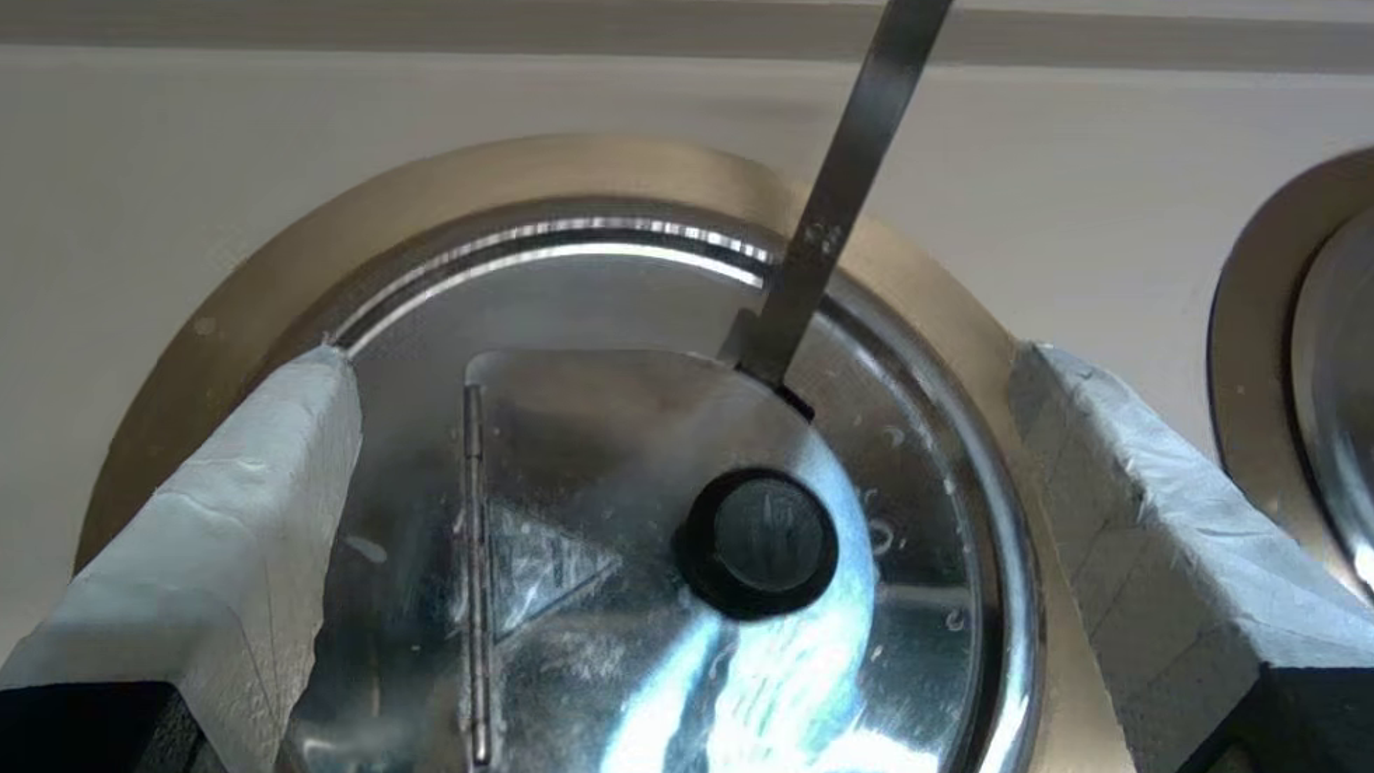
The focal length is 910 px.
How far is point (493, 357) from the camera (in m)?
0.281
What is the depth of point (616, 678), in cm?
24.5
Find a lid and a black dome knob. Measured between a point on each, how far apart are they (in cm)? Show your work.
Lid: at (657, 691), depth ≈ 24.4 cm
Black dome knob: at (757, 532), depth ≈ 25.2 cm
Difference across the image ≈ 5.0 cm
Depth difference = 25.2 - 24.4 = 0.8 cm
Straight-line distance = √(difference across the image² + depth difference²) = √(5.0² + 0.8²) = 5.1 cm
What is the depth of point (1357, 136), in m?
0.371
